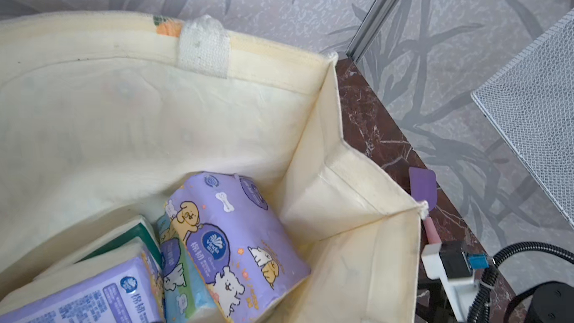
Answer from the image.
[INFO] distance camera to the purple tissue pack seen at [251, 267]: 0.243 meters.
